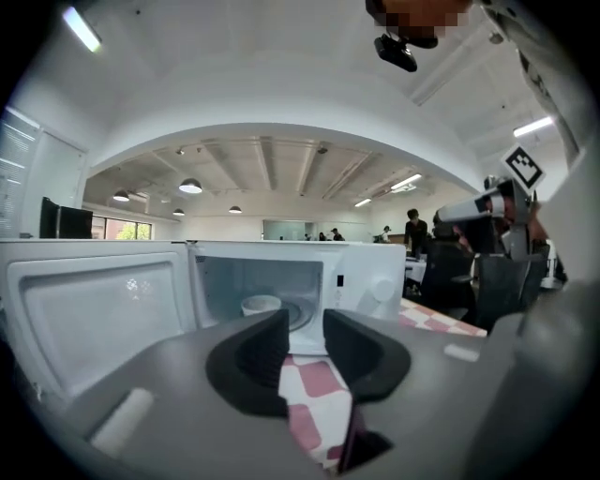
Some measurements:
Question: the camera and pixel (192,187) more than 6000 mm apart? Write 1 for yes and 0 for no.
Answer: 0

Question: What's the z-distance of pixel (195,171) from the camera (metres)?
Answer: The camera is 4.154 m from pixel (195,171).

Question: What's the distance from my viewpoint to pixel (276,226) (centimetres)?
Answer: 613.8 cm.

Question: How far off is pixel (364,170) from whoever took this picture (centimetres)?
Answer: About 421.5 cm.

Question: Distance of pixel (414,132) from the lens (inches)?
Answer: It's about 54.2 in away.

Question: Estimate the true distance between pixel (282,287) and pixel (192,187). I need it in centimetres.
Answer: It comes to 337.2 cm.

